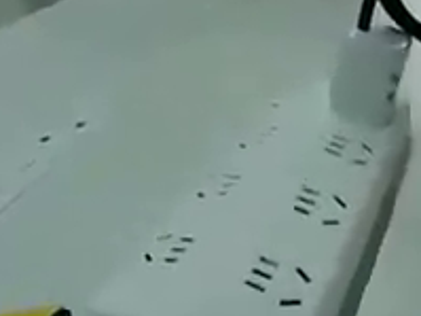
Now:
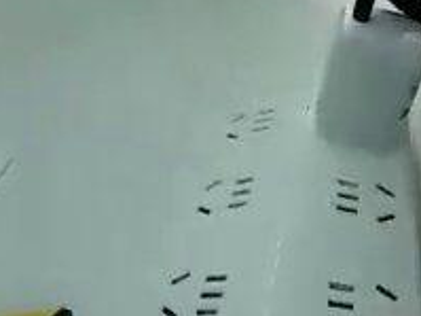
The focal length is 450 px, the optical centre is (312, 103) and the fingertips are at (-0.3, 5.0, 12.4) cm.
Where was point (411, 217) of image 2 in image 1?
[381, 184]
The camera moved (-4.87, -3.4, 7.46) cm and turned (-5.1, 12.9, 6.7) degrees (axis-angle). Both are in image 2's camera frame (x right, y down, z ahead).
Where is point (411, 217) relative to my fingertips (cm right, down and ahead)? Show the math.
Same point in image 1: (381, 184)
Lens distortion: small
Without the rotation = (381, 184) rotated by (5.1, -12.9, -6.7) degrees = (286, 140)
Parallax in x = 286 − 411 = -125 px
Pixels from centre = 286 − 312 = -26 px
Depth = (focal length × move right − pixels from centre × move ahead) / parallax = (450 × (-4.87) − (-26) × 7.46) / (-125) = (-2191.5 − (-193.96)) / (-125) = -1997.54 / (-125) = 16.0 cm
Right of the camera ≈ 3.7 cm
Down from the camera ≈ 4.2 cm
Offset = (right, down, depth) − fingertips = (3.7, 4.2, 16.0) − (-0.3, 5.0, 12.4) = (4.0, -0.8, 3.6) cm
Between the fingers? no
